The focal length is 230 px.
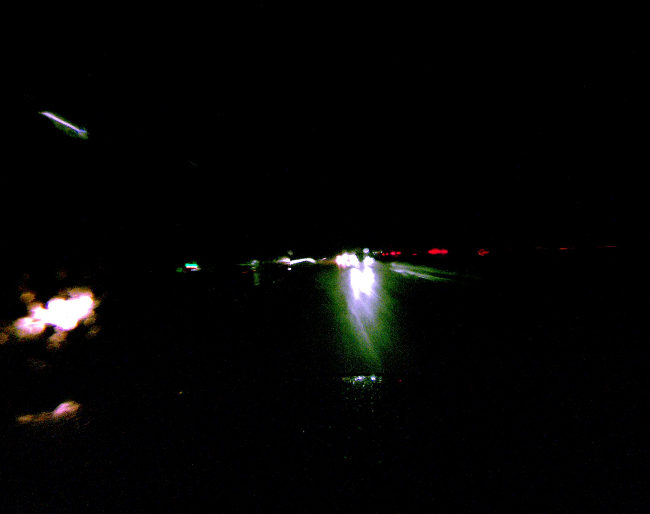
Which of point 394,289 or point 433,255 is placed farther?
point 433,255

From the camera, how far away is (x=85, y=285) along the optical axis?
10.1 feet

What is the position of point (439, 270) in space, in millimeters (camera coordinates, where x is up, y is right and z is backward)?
(-696, 7086, -14288)

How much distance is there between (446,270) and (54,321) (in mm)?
14875

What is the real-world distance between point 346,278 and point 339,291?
20.0 ft

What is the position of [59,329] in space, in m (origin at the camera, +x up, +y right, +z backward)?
(-0.92, -3.49, -2.99)

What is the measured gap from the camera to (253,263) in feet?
31.4

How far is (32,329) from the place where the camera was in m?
3.13

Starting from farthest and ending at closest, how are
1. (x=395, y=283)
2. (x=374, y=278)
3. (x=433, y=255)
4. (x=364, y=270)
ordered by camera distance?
(x=364, y=270)
(x=433, y=255)
(x=374, y=278)
(x=395, y=283)

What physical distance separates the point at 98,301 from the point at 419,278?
14.9m

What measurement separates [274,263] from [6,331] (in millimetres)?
10393

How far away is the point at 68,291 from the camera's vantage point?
297 centimetres

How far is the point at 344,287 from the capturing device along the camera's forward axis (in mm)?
12018

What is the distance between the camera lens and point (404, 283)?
1264 cm

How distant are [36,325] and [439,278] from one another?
15.4 metres

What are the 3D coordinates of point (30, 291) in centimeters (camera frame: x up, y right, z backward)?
(-41, -388, -300)

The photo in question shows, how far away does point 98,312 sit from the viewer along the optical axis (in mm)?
3193

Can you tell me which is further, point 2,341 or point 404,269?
point 404,269

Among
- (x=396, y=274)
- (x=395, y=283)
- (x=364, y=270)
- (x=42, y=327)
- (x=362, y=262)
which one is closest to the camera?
(x=42, y=327)

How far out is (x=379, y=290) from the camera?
1081 centimetres

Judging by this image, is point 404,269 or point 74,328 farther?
point 404,269

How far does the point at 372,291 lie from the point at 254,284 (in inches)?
208

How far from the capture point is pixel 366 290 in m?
10.9
